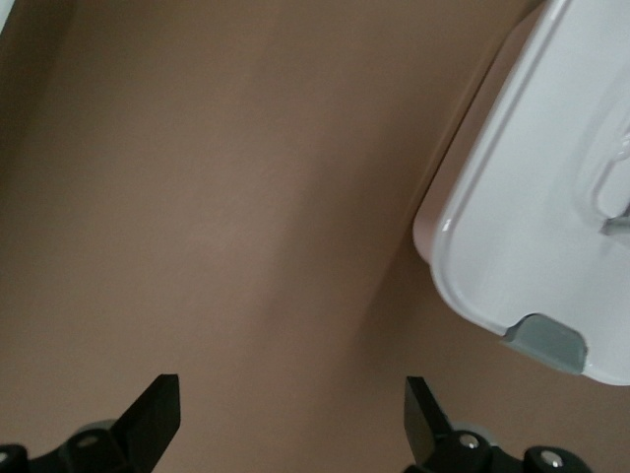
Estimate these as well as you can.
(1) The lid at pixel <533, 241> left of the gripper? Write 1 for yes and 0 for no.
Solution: 0
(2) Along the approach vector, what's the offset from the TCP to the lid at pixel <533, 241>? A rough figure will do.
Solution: 5 in.
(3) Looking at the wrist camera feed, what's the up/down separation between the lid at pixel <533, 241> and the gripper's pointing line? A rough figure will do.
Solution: Up: 2 in.
